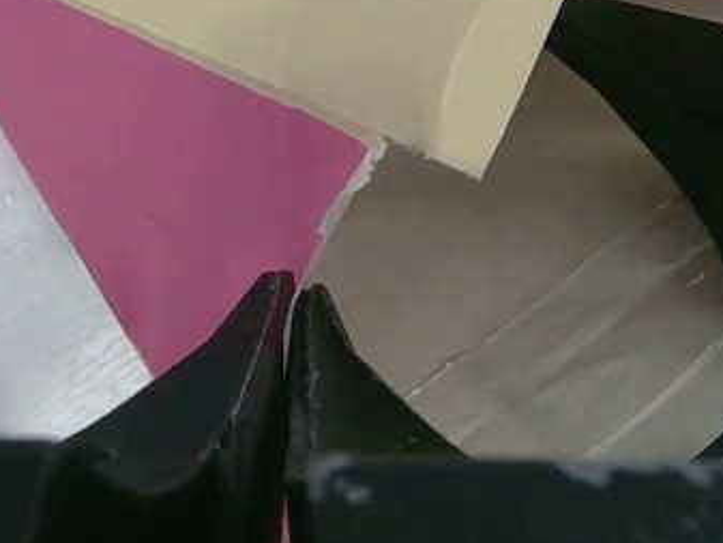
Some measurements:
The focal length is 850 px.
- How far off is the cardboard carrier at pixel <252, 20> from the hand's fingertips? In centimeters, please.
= 4.9
